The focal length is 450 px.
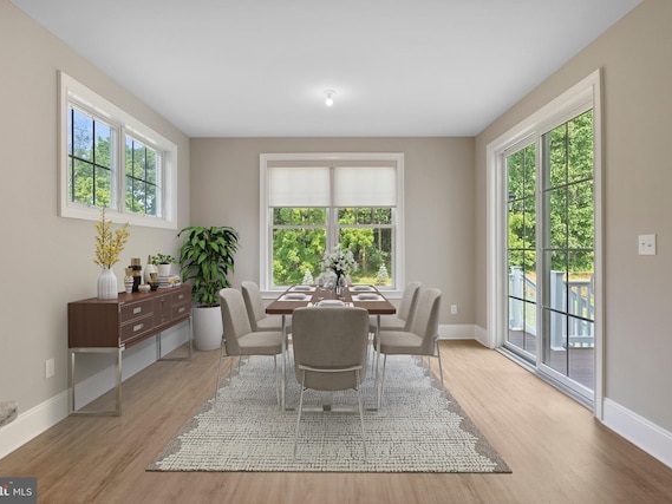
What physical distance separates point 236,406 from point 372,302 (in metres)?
1.32

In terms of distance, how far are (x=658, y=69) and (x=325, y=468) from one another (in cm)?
300

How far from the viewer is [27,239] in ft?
9.49

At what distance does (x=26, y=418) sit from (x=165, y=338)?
91.8 inches

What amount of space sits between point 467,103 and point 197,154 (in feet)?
11.5

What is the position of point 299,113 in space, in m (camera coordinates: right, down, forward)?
(-0.41, -1.53, 4.98)

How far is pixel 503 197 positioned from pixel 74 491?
4.97m

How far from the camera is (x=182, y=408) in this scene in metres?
3.44

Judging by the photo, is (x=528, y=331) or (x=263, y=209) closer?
(x=528, y=331)

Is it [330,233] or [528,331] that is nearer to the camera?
[528,331]

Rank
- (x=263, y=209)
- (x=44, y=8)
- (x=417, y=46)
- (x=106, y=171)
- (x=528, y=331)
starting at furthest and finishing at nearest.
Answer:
(x=263, y=209) > (x=528, y=331) > (x=106, y=171) > (x=417, y=46) > (x=44, y=8)

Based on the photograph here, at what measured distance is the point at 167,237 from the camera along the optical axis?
528cm

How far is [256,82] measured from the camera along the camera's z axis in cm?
403

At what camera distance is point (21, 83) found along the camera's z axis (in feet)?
9.37

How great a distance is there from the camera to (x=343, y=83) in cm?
407

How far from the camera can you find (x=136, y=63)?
3.65m

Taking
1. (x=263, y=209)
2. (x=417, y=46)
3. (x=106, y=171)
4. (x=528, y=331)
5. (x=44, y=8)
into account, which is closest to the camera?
(x=44, y=8)

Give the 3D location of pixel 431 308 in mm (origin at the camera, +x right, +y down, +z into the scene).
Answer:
(738, 437, 3466)

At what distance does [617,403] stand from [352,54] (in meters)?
3.13

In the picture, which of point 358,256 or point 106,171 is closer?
point 106,171

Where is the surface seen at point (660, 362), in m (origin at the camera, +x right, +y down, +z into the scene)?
(1.89, 0.65, 2.63)

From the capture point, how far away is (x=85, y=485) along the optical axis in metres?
2.32

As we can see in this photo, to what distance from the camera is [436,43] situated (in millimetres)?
3290
